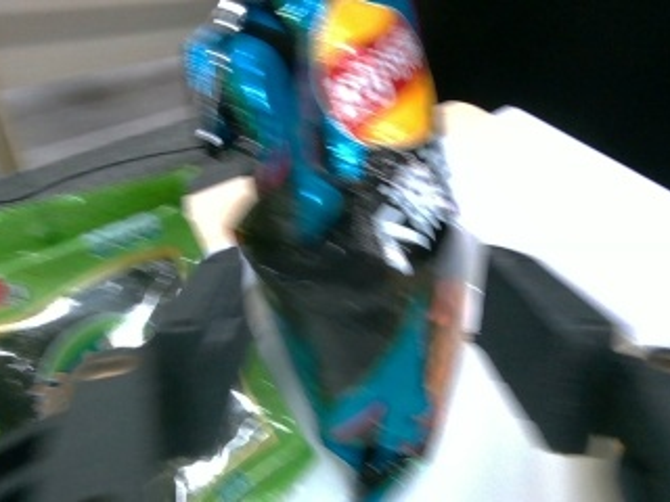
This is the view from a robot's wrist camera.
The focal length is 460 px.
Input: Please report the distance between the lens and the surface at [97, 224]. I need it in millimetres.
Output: Looks like 170 millimetres.
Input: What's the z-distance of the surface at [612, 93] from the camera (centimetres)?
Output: 106.3 centimetres from the camera.
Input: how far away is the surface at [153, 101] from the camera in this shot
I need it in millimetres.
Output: Maybe 1647 millimetres.
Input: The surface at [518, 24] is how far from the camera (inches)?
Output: Maybe 45.9 inches.
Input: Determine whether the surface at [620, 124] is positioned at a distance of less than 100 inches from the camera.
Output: yes
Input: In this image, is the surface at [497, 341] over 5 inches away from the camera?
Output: no
